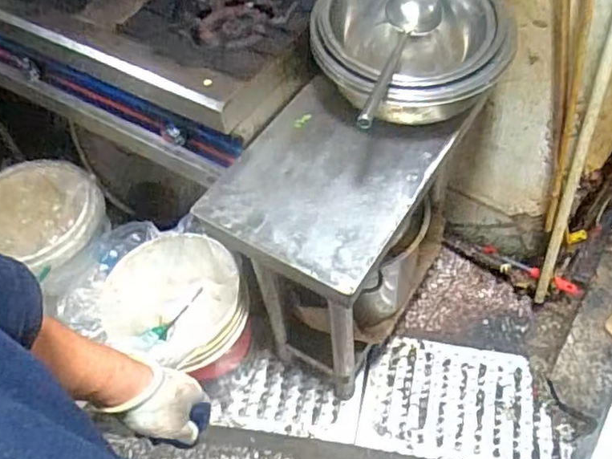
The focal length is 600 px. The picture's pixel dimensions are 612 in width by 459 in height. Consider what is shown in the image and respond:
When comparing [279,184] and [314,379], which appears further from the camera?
[314,379]

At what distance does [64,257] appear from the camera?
4.596 ft

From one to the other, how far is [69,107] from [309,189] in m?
0.625

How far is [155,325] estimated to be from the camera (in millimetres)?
1430

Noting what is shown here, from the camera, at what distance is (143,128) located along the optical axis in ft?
4.012

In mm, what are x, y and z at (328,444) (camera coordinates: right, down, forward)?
(56, 504, 1433)

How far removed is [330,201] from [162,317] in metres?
0.619

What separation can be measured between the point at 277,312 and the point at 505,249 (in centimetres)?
67.8

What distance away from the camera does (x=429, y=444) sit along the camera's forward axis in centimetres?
141.5

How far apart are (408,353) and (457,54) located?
31.06 inches

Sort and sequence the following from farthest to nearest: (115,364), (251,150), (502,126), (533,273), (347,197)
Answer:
(533,273)
(502,126)
(251,150)
(347,197)
(115,364)

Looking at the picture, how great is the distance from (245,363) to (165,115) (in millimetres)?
661

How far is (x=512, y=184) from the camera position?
147.7 cm

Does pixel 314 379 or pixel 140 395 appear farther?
pixel 314 379

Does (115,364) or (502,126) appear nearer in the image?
(115,364)

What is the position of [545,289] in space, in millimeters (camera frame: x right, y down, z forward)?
(617, 154, 1503)

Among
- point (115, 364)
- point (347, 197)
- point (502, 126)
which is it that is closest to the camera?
point (115, 364)

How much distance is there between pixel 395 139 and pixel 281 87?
23.1cm

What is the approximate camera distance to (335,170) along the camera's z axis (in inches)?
40.96

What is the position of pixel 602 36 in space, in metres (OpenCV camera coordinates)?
(0.559, -0.364, 1.078)

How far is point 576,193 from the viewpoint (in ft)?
4.355

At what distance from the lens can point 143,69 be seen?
3.499ft

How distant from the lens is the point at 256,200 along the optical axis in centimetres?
101.9
